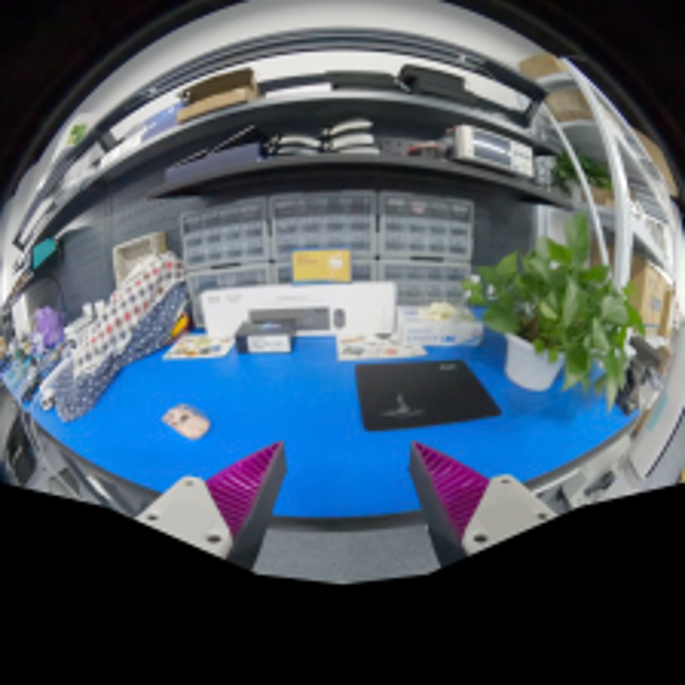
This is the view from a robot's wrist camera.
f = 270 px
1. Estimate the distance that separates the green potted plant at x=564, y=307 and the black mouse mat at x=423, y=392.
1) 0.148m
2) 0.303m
2) 0.303m
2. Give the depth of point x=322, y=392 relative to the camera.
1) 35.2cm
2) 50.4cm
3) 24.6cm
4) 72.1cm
2) 50.4cm
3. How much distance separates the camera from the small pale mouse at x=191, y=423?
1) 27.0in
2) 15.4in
2) 15.4in
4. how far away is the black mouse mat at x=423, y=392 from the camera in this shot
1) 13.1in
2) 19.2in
2) 19.2in
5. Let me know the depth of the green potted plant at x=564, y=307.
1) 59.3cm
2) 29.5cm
2) 29.5cm
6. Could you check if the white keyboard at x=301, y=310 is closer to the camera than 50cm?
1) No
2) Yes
1) No
